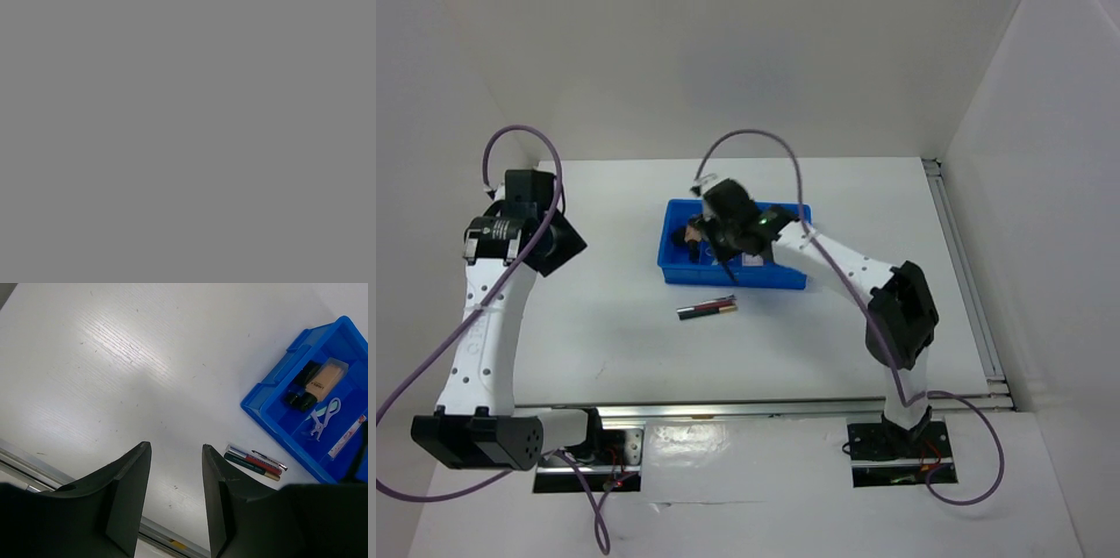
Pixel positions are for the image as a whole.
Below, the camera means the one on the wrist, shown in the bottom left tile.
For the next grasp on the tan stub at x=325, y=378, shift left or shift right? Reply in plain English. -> Should be right.
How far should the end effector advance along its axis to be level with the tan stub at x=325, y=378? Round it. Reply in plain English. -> Looks like 0.21 m.
